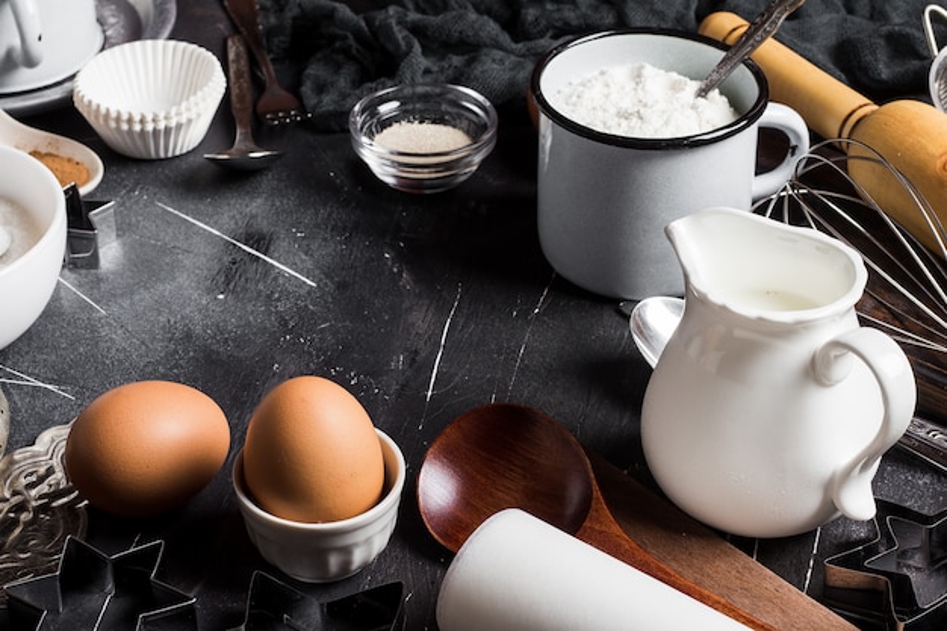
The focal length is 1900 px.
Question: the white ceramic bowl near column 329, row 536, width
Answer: Roughly 5.6cm.

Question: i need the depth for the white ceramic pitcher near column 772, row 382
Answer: Roughly 64.2cm.

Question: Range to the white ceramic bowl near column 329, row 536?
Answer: Roughly 65.4cm.

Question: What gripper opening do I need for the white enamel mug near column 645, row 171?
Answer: Roughly 8.6cm.

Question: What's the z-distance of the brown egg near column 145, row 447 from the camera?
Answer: Roughly 66.6cm.

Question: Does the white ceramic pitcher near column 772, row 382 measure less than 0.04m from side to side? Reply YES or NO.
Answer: NO.

